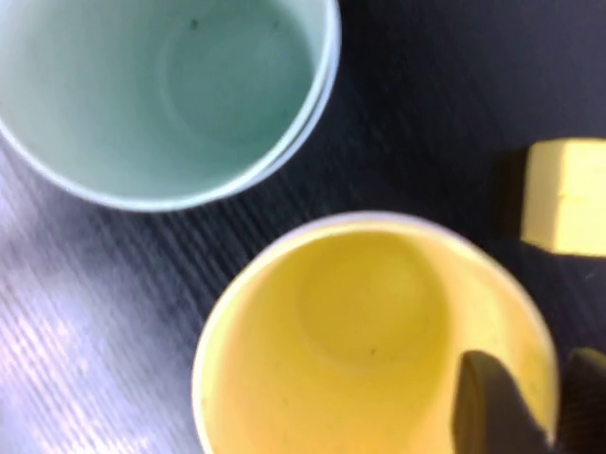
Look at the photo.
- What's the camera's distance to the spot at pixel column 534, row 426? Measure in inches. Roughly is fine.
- The depth is 3 inches.
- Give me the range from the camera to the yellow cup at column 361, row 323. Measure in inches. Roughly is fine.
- The camera is 9 inches from the yellow cup at column 361, row 323.
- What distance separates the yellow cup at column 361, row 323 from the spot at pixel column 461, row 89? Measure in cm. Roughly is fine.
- approx 9 centimeters
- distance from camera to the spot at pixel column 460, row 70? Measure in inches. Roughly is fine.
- 8 inches.
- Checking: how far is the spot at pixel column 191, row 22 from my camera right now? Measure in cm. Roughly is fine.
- Depth: 21 centimeters.
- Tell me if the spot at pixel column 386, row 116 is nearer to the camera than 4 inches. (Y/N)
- N
